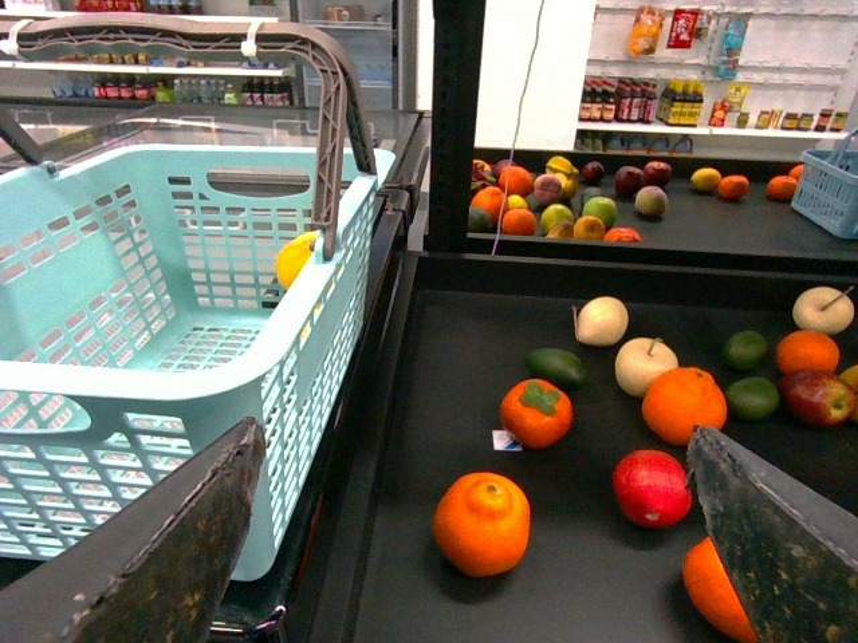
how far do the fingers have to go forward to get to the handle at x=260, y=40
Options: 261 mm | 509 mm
261 mm
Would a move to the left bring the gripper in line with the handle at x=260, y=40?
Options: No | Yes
Yes
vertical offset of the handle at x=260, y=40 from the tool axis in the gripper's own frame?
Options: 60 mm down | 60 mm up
60 mm up
